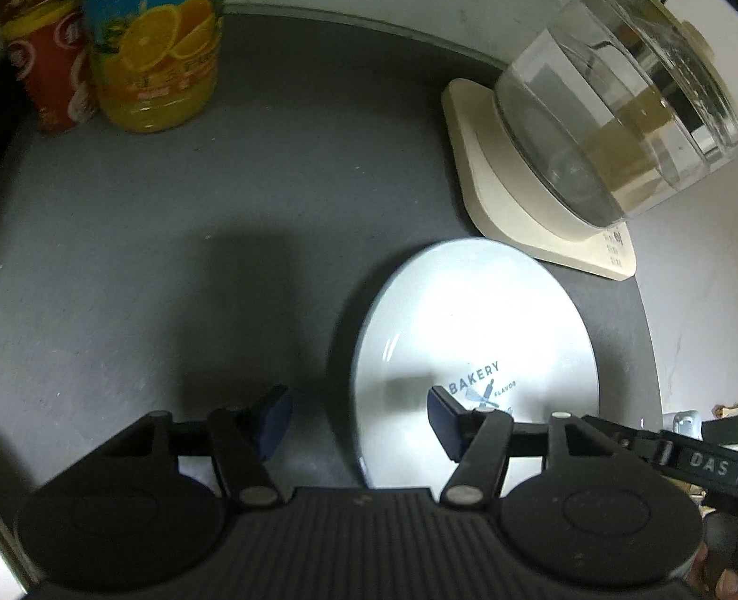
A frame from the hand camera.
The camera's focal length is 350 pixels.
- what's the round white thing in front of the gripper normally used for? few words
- serving food
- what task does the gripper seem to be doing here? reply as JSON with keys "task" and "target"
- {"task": "reaching toward a plate, possibly to pick it up or just after placing it", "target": "white plate"}
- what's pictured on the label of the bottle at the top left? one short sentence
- The label shows a cut orange with slices.
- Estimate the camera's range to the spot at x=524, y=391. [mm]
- Roughly 205mm
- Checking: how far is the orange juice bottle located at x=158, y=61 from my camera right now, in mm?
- Roughly 122mm
